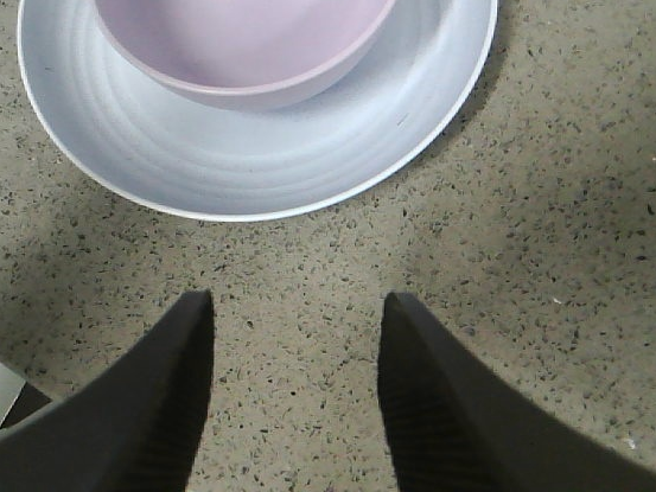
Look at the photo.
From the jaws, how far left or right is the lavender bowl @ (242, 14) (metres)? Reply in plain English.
The arm's lateral step to align the jaws with the lavender bowl @ (242, 14) is 0.027 metres to the left.
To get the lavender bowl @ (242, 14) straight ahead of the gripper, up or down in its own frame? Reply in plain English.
In gripper coordinates, pointing straight at the lavender bowl @ (242, 14) requires the gripper to move up.
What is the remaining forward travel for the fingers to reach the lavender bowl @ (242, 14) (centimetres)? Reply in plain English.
Counting only the direction the gripper points, the lavender bowl @ (242, 14) is ahead of the jaw tips by 20.2 centimetres.
